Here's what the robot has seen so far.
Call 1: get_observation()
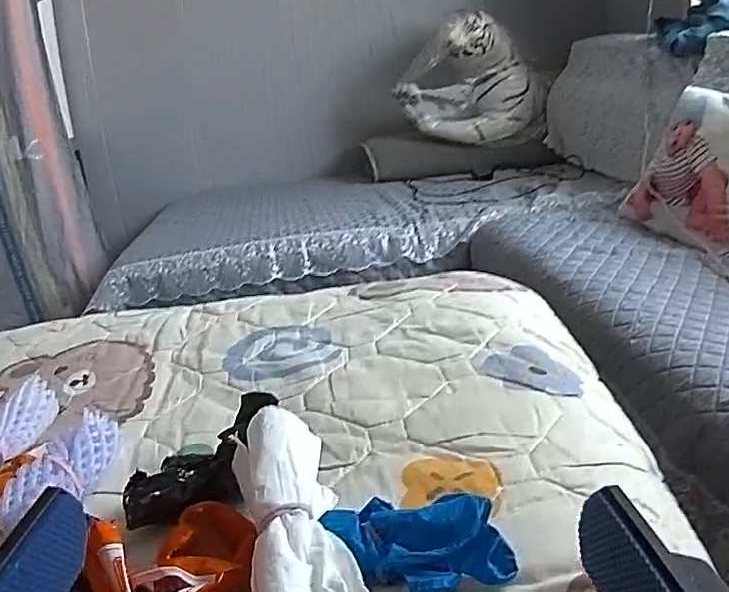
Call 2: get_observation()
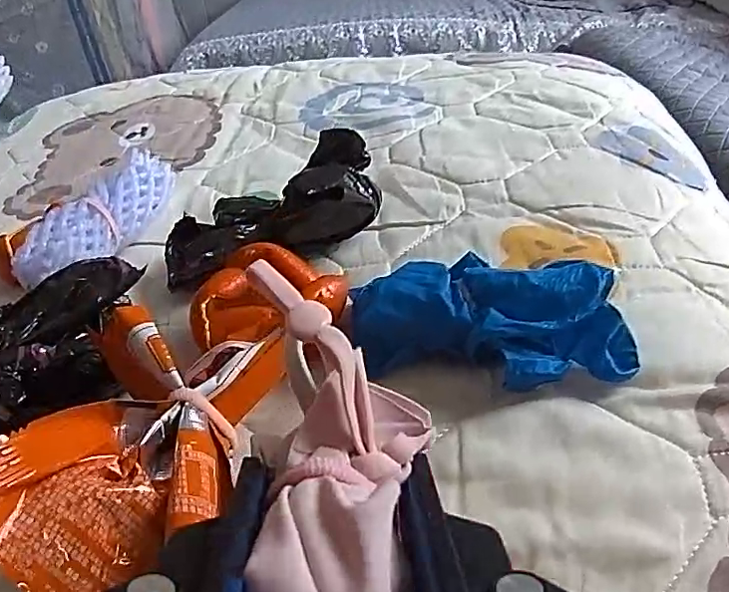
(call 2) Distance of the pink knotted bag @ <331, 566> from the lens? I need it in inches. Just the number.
3
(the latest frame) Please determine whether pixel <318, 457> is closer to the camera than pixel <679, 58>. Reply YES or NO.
YES.
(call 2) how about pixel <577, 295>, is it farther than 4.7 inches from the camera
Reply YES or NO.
YES.
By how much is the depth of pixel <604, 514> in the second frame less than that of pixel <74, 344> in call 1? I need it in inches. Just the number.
19
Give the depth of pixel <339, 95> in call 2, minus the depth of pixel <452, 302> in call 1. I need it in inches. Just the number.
-3
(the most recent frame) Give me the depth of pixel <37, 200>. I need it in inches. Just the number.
17
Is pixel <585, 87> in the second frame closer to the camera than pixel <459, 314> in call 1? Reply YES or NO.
YES.
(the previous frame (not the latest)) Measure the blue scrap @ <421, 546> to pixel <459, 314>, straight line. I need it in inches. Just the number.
13
